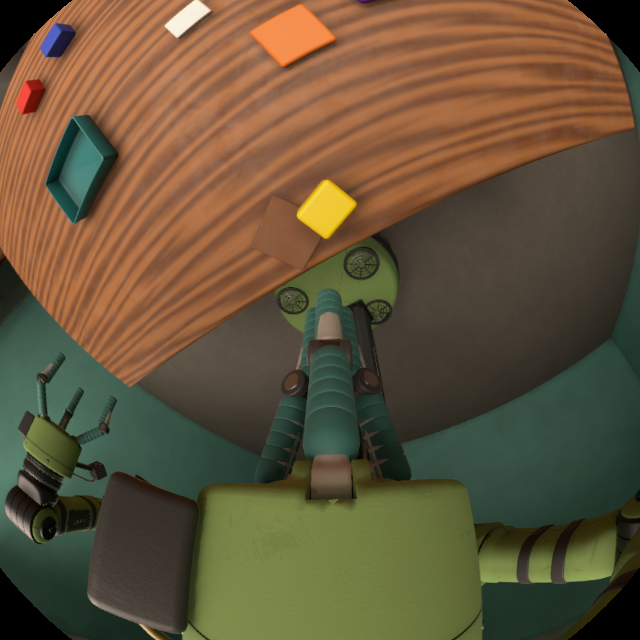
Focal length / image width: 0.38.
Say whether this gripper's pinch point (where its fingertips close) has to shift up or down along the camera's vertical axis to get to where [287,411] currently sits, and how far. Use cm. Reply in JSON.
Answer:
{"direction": "down", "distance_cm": 3.7}

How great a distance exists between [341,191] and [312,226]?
5.4cm

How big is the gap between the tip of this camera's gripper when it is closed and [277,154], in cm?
25.8

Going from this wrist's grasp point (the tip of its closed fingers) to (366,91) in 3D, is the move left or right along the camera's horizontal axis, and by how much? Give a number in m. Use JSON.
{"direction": "right", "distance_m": 0.052}

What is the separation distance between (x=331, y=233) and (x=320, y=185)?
60mm

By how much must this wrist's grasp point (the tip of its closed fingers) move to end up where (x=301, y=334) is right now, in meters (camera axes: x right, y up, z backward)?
(-0.116, -0.087, -1.328)

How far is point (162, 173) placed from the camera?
264mm

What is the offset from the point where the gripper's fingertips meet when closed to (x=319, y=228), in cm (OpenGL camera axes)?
(-0.6, 10.8, -14.1)

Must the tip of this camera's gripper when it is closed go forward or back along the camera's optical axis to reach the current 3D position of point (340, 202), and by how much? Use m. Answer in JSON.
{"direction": "forward", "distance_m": 0.126}

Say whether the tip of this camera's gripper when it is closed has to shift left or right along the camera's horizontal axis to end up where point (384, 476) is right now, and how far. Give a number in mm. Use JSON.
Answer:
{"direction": "right", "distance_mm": 19}

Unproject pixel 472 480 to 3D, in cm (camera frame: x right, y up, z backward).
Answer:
(162.0, -170.5, -183.7)

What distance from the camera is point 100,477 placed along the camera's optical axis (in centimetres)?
20.5

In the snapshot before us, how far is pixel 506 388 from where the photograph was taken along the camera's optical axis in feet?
6.338

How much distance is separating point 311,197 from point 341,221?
0.045 meters

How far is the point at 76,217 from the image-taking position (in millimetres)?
248

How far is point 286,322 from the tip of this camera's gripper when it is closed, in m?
1.284

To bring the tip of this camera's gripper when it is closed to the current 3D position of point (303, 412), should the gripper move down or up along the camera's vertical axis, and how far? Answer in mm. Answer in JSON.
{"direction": "down", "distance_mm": 39}

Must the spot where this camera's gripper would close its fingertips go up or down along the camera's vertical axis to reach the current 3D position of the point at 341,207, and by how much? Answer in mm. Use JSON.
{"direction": "up", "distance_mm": 131}

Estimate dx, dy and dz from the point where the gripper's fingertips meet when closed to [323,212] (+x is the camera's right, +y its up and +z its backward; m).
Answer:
(-0.001, 0.125, -0.131)

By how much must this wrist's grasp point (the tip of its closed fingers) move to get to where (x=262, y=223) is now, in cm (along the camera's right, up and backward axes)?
(-8.6, 13.6, -18.6)
